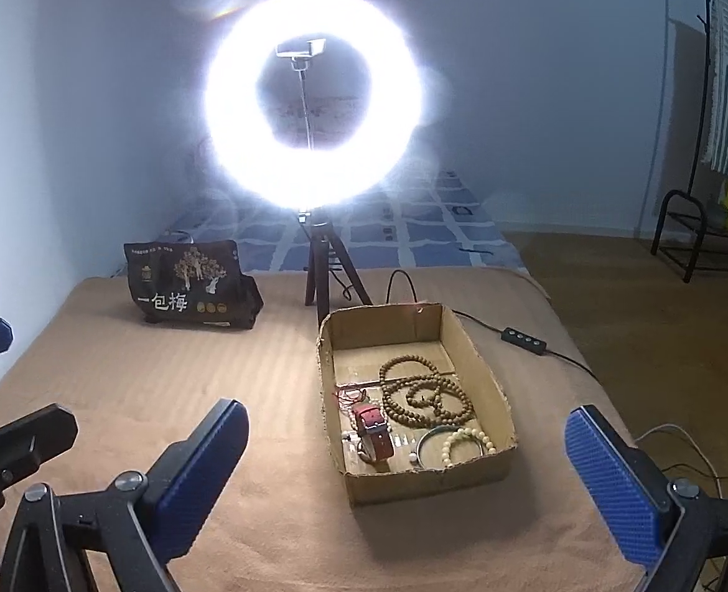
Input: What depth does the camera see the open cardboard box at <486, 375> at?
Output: 40.3 cm.
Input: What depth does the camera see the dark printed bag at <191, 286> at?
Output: 57.8 cm.
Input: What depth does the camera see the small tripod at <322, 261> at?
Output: 53.9 cm.
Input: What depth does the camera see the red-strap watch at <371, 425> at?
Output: 34.5 cm.
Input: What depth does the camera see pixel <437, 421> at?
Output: 40.4 cm.
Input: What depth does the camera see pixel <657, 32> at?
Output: 120.0 cm.
